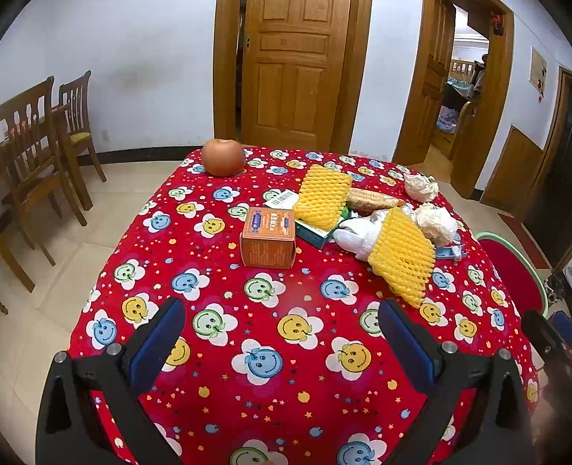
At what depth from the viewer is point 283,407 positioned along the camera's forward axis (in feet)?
0.428

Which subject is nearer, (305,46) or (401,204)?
(401,204)

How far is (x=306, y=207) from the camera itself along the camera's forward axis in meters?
0.259

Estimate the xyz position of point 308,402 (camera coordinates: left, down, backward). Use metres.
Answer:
(-0.017, 0.125, -0.135)

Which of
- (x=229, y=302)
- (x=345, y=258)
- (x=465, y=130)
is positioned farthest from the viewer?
(x=465, y=130)

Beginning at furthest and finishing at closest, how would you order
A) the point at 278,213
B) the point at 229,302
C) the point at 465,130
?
the point at 465,130 > the point at 278,213 > the point at 229,302

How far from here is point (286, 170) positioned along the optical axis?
40.1 centimetres

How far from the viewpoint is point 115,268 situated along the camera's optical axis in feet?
0.661

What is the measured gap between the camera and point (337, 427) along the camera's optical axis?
118 millimetres

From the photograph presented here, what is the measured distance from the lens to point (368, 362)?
0.523ft

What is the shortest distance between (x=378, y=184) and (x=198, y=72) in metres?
1.475

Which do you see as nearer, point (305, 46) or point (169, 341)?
point (169, 341)

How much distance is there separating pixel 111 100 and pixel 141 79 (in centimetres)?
37.3

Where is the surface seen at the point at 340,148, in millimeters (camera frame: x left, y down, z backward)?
(-396, -605, -1546)

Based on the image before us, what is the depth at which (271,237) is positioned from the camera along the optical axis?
204 millimetres

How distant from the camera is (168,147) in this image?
5.150 feet

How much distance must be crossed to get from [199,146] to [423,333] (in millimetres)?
1802

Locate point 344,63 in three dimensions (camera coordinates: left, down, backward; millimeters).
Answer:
(-408, -1171, -1241)

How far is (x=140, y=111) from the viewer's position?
1.353 m

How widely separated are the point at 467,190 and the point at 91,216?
10.067 ft

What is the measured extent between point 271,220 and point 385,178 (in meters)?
0.310

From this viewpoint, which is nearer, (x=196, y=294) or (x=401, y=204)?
(x=196, y=294)

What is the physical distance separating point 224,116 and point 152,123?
1.986 feet
